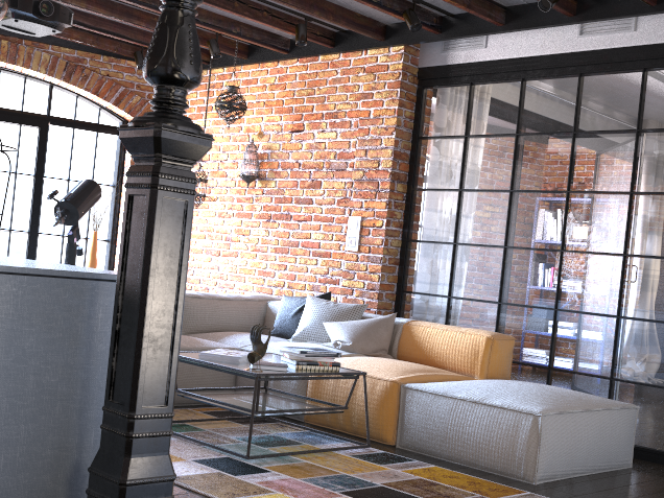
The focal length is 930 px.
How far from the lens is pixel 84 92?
27.8 feet

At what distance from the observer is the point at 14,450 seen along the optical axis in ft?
8.66

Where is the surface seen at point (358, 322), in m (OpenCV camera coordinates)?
(0.17, 0.48, 6.03)

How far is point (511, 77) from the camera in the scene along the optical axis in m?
6.24

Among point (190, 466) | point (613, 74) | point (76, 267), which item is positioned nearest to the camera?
point (76, 267)

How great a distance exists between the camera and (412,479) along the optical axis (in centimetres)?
417

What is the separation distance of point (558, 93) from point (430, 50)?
113 centimetres

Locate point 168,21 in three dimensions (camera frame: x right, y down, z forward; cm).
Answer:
(-45, -63, 260)

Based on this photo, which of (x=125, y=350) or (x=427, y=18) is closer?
(x=125, y=350)

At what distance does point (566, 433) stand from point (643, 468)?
88cm

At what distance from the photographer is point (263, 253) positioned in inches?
298

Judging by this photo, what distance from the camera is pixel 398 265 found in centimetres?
679

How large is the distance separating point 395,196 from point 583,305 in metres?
1.65

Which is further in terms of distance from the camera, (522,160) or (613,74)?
(522,160)

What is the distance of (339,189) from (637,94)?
233cm

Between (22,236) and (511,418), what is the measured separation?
4260 cm

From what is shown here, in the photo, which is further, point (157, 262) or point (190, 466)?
point (190, 466)

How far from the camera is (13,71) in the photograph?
27.4ft

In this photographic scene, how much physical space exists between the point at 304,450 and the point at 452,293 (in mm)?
2198

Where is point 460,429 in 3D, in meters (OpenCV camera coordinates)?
(0.65, 0.92, 4.66)

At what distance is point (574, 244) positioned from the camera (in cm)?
580

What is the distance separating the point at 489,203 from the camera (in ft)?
20.6

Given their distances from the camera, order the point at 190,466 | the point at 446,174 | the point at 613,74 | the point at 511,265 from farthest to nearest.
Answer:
the point at 446,174
the point at 511,265
the point at 613,74
the point at 190,466
